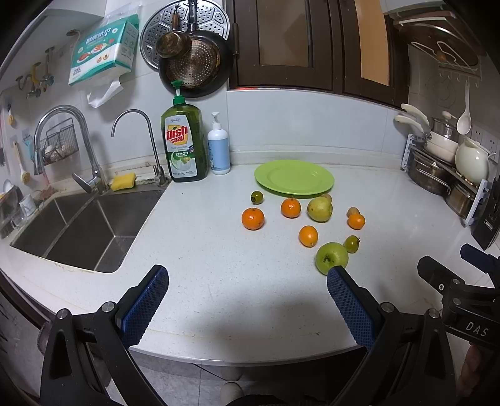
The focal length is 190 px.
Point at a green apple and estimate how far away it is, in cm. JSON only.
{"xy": [332, 254], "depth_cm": 24.6}
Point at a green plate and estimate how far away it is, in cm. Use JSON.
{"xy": [289, 176], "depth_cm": 53.7}
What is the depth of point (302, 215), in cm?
39.4
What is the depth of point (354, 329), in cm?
6.8
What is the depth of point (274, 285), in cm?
26.0
